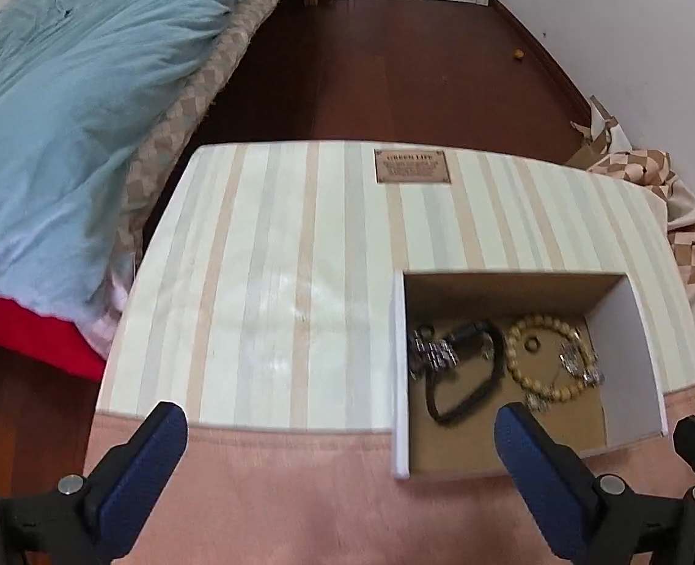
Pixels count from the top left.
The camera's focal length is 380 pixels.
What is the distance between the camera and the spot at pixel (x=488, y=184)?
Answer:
Around 35.3 cm.
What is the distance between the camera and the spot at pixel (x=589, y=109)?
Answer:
Around 105.1 cm.
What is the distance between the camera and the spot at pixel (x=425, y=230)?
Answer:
Around 32.7 cm.
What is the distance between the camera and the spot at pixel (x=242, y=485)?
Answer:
Around 22.7 cm.
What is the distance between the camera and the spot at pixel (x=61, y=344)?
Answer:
Around 42.0 cm.
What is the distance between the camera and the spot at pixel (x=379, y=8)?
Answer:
Around 165.8 cm.
